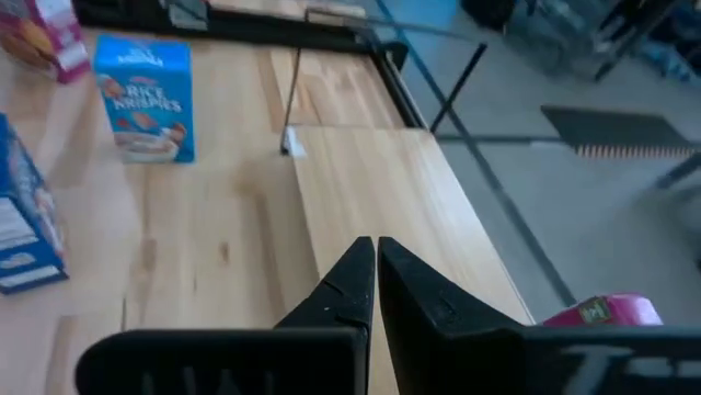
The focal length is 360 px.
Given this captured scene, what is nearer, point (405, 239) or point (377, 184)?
point (405, 239)

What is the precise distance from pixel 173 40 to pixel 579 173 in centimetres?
234.6

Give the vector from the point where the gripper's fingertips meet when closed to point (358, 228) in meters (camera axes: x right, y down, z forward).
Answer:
(0.000, 0.014, 0.240)

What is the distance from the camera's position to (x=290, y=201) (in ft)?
1.32

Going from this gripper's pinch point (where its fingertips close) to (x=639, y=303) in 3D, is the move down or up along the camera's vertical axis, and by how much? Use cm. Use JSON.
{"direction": "down", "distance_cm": 4.7}

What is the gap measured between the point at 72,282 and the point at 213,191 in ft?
0.47

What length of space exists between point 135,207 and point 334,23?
1.597 feet

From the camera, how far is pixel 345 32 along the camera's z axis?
0.65m

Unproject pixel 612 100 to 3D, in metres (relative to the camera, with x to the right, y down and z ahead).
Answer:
(2.226, -0.801, 2.957)

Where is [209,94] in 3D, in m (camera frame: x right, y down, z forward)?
(-0.184, -0.135, 0.473)

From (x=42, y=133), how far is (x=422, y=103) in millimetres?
2062

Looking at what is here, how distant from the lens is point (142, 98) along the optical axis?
320 mm

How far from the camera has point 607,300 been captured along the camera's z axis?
0.700 ft

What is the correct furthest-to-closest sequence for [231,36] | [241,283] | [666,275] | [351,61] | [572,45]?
[572,45] > [666,275] > [351,61] > [231,36] > [241,283]

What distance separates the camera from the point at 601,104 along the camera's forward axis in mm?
2840

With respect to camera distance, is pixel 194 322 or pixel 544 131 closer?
pixel 194 322

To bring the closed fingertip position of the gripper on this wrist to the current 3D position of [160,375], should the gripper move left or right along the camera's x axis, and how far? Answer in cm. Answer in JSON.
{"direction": "left", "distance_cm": 3.0}

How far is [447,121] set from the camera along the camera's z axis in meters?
2.15

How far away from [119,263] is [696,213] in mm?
3056

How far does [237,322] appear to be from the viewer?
1.009 feet

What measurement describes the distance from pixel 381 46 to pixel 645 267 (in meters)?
1.96

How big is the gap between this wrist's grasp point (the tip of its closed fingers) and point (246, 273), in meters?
0.26

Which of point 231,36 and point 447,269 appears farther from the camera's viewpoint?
point 231,36

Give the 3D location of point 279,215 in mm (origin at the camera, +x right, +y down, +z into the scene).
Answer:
(-74, 21, 386)

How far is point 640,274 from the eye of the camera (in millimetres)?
1748

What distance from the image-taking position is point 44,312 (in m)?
0.27

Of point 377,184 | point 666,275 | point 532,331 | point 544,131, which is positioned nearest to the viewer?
point 532,331
